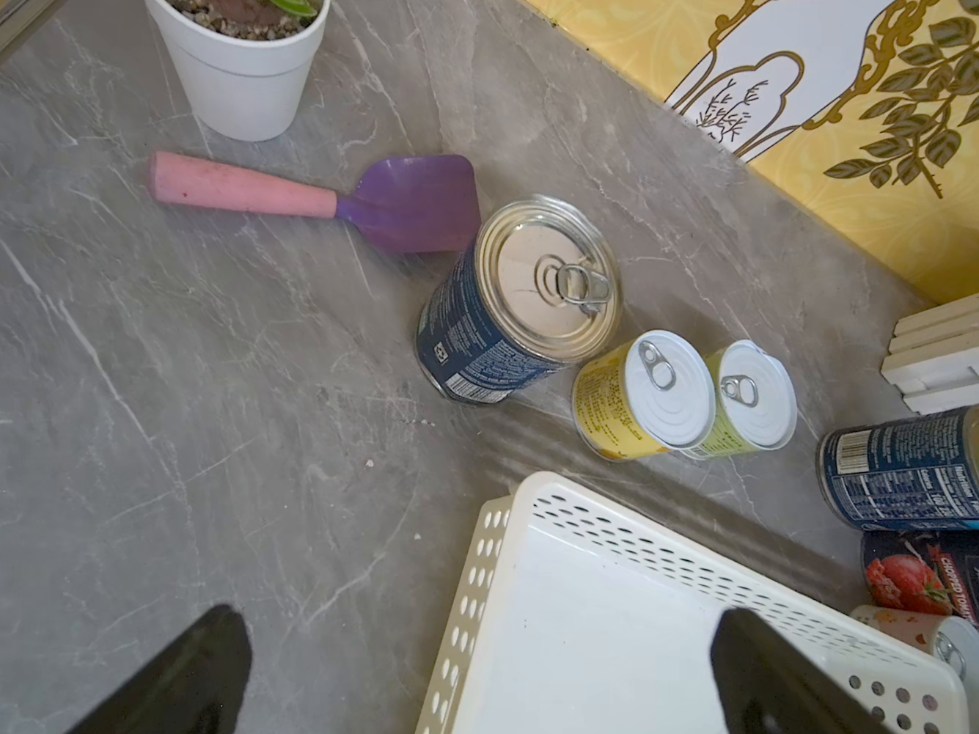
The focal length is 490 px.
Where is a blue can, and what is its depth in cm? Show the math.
Location: (520, 312)
Endpoints: (479, 233), (548, 375)
Size in the image = sqrt((548 - 479)^2 + (375 - 233)^2) = 158 px
Physical size: about 7.5 cm
Distance = focal length * physical size / size in the image = 490 * 7.5 / 158 = 23.3 cm
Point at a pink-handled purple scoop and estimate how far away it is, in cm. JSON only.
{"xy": [412, 206], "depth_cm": 34.3}
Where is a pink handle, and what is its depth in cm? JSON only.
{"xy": [187, 181], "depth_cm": 26.9}
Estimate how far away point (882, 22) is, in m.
0.420
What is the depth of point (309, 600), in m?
0.265
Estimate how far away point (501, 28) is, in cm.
44.5
